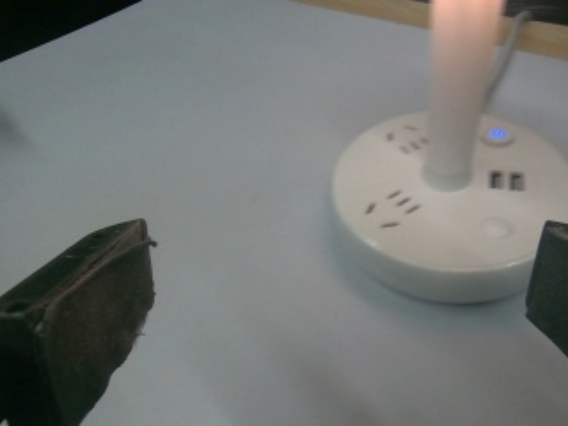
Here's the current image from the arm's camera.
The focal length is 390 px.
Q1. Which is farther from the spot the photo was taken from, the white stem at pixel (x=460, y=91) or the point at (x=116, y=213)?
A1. Looks like the point at (x=116, y=213).

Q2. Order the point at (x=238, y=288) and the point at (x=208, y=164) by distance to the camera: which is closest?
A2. The closer one is the point at (x=238, y=288).

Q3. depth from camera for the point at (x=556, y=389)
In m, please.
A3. I'd estimate 0.143 meters.

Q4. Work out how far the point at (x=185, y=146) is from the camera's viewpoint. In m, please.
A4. It's 0.304 meters away.

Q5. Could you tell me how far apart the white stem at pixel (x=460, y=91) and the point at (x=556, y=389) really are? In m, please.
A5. Somewhere around 0.121 meters.

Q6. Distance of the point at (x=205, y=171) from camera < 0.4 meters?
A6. Yes

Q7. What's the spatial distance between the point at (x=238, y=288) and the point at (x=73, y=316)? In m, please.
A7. It's about 0.144 meters.

